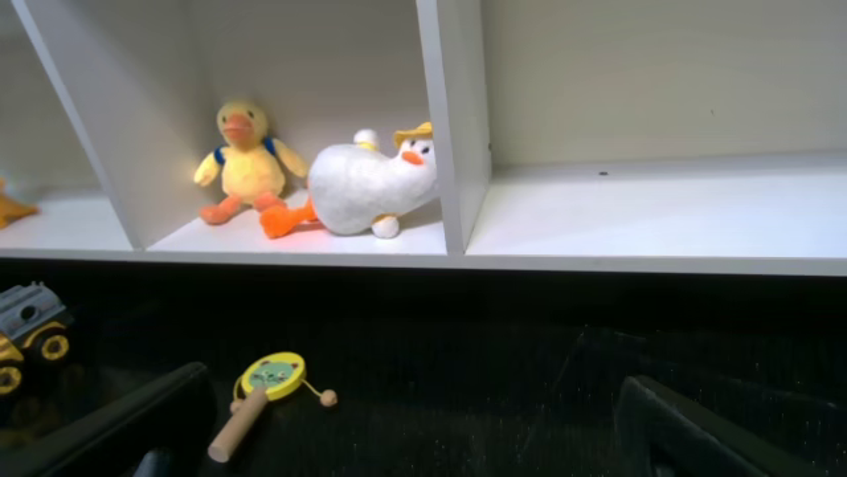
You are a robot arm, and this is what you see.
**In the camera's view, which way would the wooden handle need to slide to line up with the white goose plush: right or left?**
Right

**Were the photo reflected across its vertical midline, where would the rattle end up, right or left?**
Right

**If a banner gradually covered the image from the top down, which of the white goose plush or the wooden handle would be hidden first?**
The white goose plush

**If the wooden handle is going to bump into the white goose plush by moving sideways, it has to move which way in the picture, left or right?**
Right

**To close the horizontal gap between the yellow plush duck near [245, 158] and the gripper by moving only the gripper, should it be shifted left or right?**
Left

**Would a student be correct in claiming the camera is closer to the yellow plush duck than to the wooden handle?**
No

